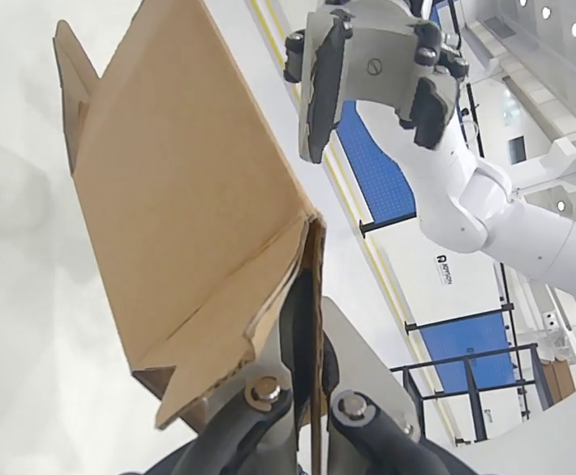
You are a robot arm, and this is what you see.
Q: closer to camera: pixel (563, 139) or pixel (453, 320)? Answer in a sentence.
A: It looks like pixel (453, 320) is nearer.
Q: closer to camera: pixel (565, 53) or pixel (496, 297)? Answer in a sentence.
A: It looks like pixel (496, 297) is nearer.
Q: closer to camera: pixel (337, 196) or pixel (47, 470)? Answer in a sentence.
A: It looks like pixel (47, 470) is nearer.
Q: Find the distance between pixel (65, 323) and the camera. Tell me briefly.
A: 0.28 metres.
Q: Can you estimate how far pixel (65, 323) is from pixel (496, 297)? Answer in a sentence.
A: I'd say 3.92 metres.
